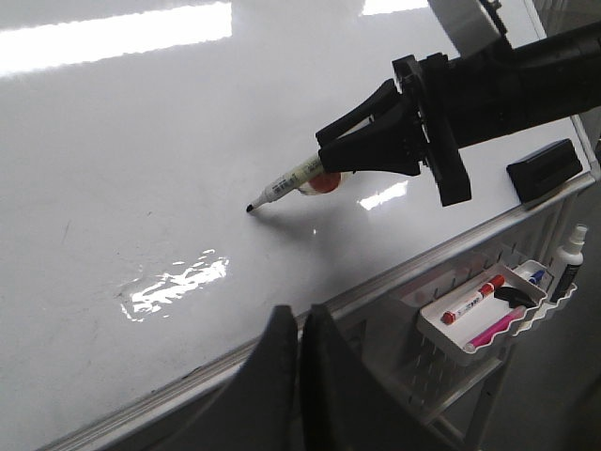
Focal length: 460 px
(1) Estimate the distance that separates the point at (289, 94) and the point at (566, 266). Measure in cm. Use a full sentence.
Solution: From the point at (289, 94) to the point at (566, 266) it is 52.6 centimeters.
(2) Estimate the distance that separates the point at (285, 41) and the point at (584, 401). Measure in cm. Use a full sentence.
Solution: From the point at (285, 41) to the point at (584, 401) it is 144.2 centimeters.
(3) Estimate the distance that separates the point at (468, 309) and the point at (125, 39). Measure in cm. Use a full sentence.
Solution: From the point at (468, 309) to the point at (125, 39) it is 53.5 centimeters.
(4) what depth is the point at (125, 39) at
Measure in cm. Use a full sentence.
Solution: Relative to the camera, the point at (125, 39) sits at a depth of 36.8 centimeters.
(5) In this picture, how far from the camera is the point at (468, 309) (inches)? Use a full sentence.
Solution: Seen from the camera, the point at (468, 309) lies at a depth of 25.3 inches.
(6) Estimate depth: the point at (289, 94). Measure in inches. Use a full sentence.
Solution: The z-distance from the camera to the point at (289, 94) is 17.4 inches.
